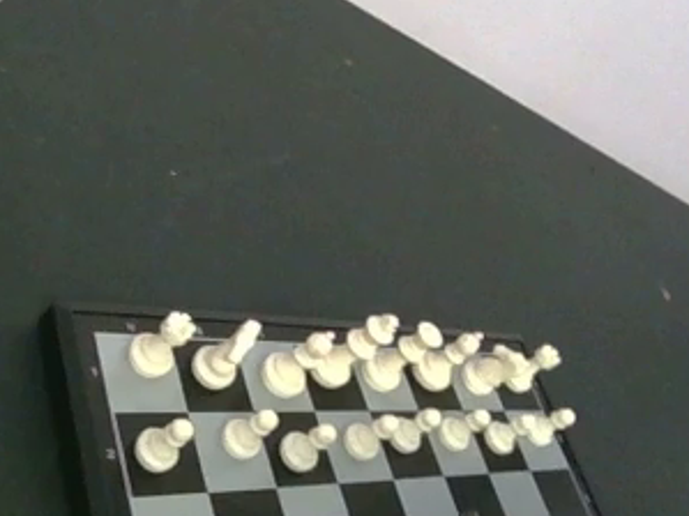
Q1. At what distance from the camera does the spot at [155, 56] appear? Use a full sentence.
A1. Seen from the camera, the spot at [155, 56] lies at a depth of 47.6 cm.

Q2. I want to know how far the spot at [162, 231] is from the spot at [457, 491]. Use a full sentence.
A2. The 3D distance between the spot at [162, 231] and the spot at [457, 491] comes to 17.4 cm.

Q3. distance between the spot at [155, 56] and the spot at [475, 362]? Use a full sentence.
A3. A string stretched from the spot at [155, 56] to the spot at [475, 362] would measure 23.0 cm.

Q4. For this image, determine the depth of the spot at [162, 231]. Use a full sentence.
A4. The image puts the spot at [162, 231] at a depth of 40.4 cm.

